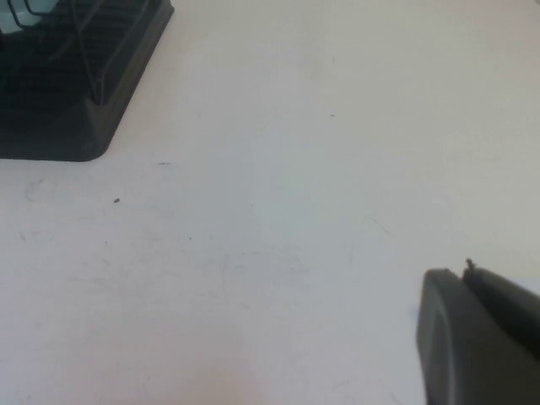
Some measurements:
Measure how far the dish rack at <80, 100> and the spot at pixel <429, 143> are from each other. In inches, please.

9.8 in

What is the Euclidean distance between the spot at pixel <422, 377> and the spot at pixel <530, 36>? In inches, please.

16.5 in

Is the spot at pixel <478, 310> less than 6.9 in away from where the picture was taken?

yep

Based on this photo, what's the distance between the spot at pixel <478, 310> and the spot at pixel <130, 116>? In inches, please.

14.0 in

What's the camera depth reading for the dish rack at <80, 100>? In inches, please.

13.6 in

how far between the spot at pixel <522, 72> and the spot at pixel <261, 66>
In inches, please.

9.2 in

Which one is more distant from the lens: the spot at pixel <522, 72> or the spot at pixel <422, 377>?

the spot at pixel <522, 72>

